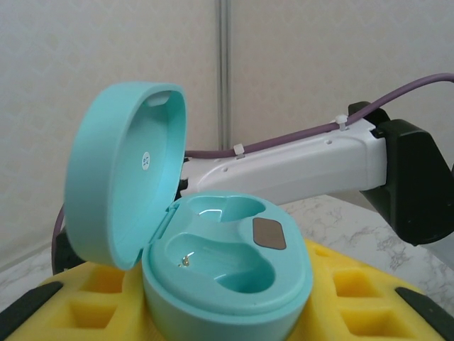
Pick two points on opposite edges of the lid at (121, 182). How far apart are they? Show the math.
Actual span ≈ 3.7 cm
Edge pixels: (105, 263), (141, 82)
Span in the image = √((141 − 105)² + (263 − 82)²) = 185 px
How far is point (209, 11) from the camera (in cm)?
80.9
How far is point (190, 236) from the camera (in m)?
0.068
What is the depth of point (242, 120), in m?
0.972
